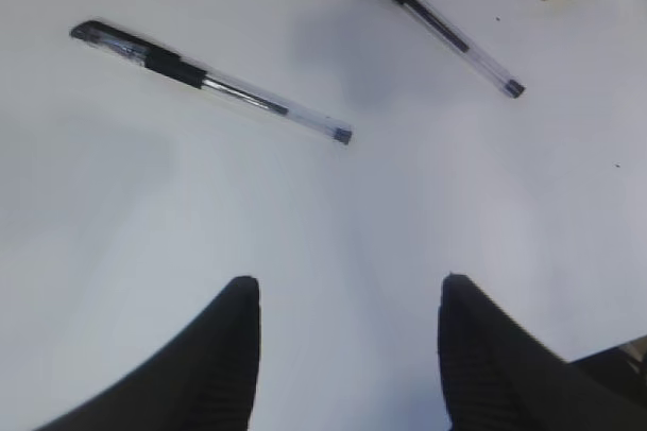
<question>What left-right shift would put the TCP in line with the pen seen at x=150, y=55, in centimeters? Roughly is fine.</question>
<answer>That's 10 cm to the left.</answer>
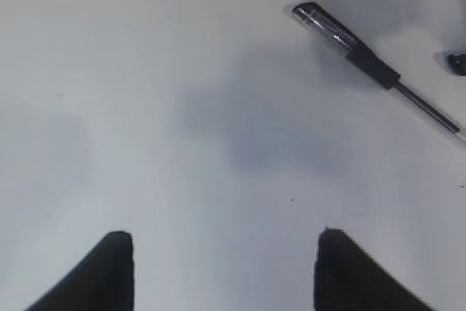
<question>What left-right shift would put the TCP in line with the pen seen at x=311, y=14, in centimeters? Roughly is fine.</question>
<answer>That's 5 cm to the right.</answer>
